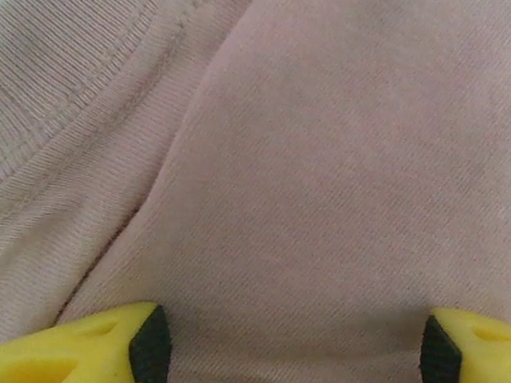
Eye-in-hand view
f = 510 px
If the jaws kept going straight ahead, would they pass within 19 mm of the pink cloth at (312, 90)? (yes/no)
No

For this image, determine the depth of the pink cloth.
Around 93 mm.

